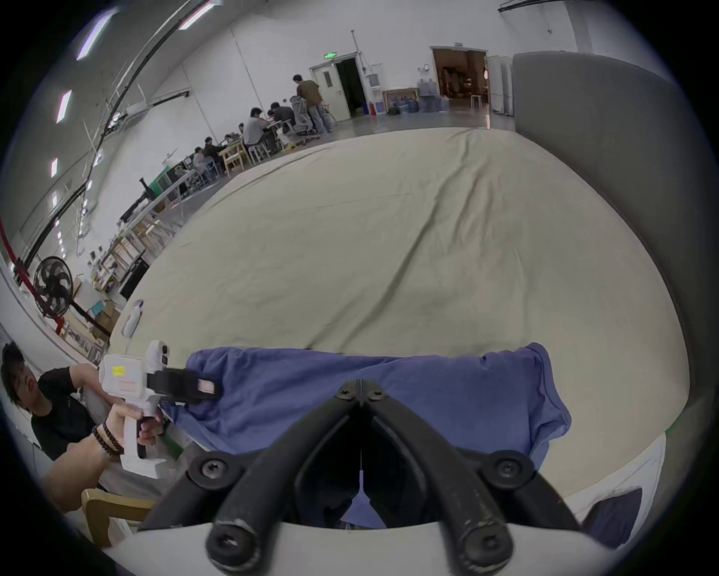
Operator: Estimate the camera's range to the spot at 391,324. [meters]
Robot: The depth is 0.281 m.
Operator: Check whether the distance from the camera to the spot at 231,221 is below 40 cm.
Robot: no
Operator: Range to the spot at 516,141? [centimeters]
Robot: Maybe 66.1 cm.
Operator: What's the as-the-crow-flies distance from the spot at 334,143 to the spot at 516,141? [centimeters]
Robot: It's about 98.1 cm.
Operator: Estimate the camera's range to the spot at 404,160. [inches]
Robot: The depth is 25.1 in.
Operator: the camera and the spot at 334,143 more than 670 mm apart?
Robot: yes
